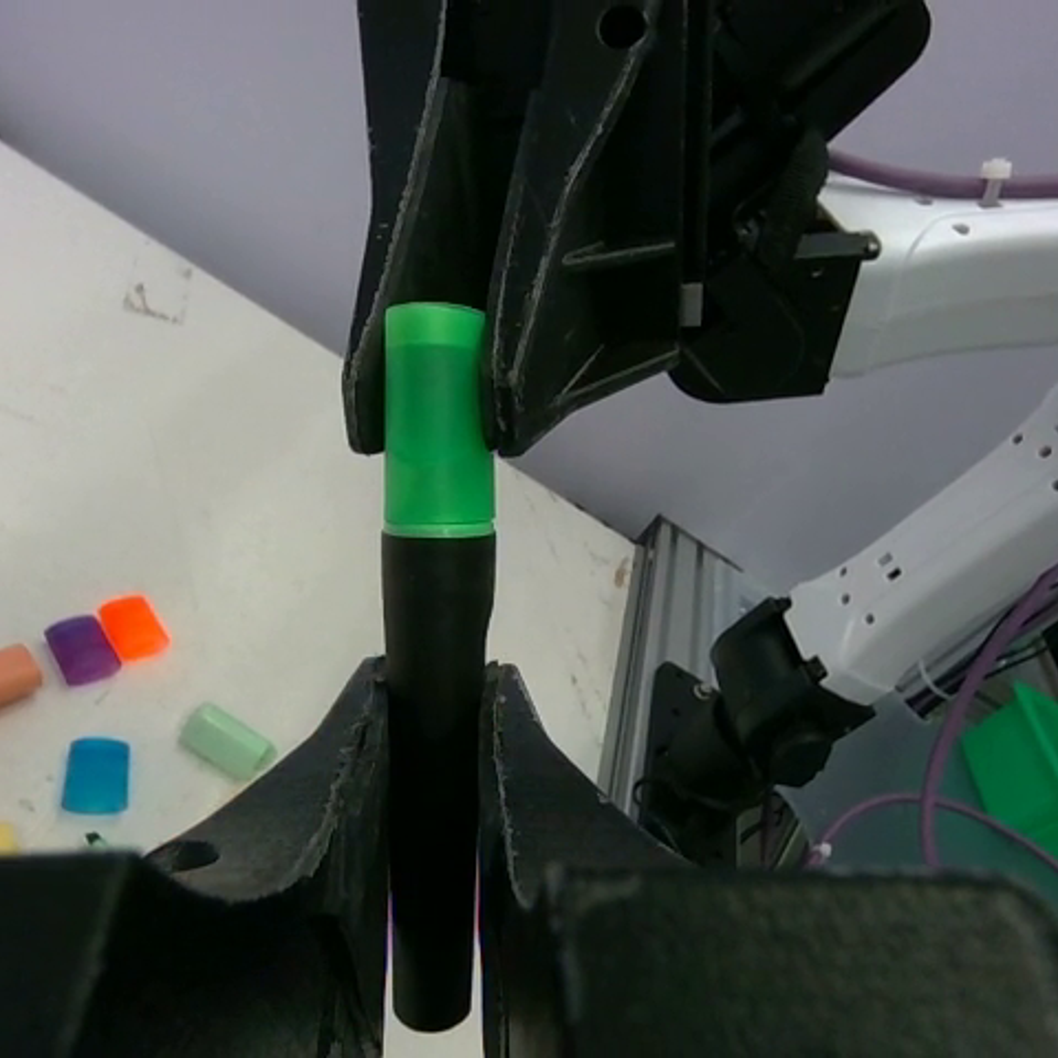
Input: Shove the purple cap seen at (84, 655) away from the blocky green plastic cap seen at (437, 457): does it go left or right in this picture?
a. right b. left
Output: b
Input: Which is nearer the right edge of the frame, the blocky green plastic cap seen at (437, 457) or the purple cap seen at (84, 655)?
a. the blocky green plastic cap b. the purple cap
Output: a
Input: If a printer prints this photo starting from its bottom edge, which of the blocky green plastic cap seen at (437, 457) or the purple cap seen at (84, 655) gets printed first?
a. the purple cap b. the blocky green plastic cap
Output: a
